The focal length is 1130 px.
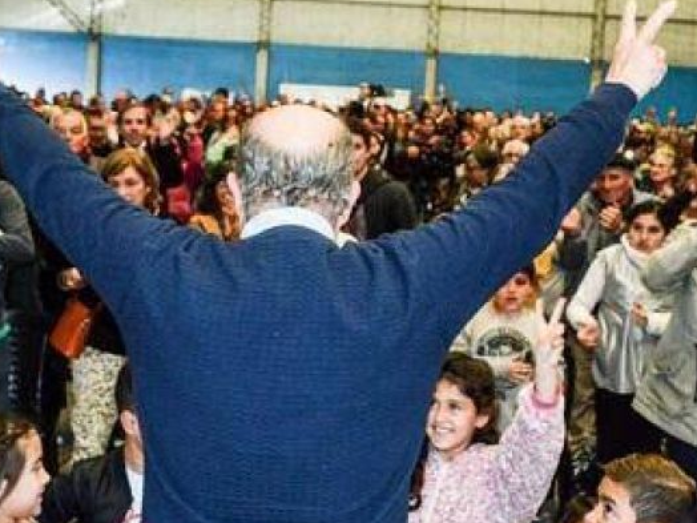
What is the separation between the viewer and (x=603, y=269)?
16.7 ft

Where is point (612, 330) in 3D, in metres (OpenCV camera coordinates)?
(1.18, 0.31, 5.08)

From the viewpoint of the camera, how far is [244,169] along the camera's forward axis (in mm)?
1655

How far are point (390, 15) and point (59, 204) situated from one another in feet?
73.8

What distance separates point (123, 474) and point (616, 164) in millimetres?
4033

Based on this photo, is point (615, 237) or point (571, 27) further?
point (571, 27)

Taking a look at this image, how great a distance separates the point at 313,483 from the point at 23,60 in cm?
2378

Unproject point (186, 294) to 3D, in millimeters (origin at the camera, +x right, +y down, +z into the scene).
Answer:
(-223, 45, 1564)

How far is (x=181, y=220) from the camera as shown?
7.01 m

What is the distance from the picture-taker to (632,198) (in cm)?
646

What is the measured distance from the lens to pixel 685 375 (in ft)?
13.0

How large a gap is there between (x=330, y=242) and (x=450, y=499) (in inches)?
57.6

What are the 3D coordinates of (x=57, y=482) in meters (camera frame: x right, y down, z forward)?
(-0.80, 0.60, 3.14)

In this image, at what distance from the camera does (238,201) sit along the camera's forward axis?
1698 mm

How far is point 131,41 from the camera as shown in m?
23.8

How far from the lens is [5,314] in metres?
4.91

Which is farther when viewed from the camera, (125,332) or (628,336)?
(628,336)

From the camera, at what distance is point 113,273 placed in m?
1.63

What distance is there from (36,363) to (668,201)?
3.52 meters

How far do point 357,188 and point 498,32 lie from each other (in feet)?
74.1

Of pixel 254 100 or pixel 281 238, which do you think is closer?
pixel 281 238

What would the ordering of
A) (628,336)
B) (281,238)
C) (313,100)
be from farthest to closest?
(313,100) > (628,336) > (281,238)

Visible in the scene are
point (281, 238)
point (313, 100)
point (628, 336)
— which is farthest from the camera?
point (313, 100)
